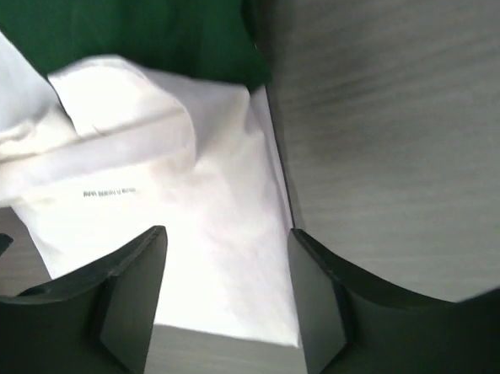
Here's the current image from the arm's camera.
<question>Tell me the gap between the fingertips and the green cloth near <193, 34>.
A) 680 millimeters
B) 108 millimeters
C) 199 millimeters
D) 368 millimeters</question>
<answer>B</answer>
